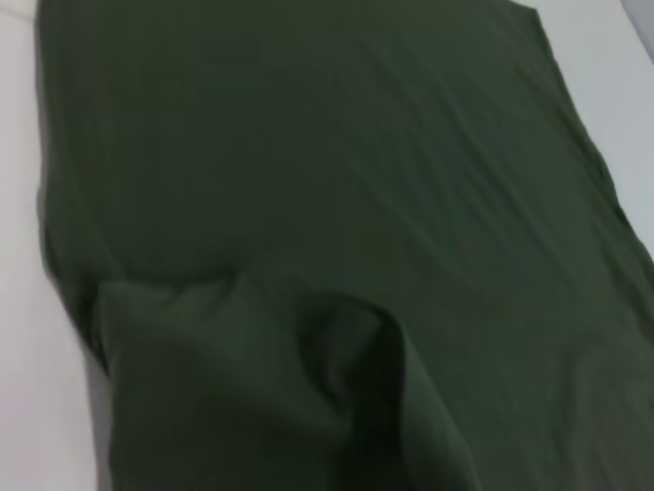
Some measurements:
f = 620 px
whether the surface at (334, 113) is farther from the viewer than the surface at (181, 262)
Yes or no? Yes
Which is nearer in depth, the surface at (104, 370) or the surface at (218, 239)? The surface at (104, 370)
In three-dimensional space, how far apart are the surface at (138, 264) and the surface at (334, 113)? 7.2 inches
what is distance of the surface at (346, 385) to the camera 11.0 inches
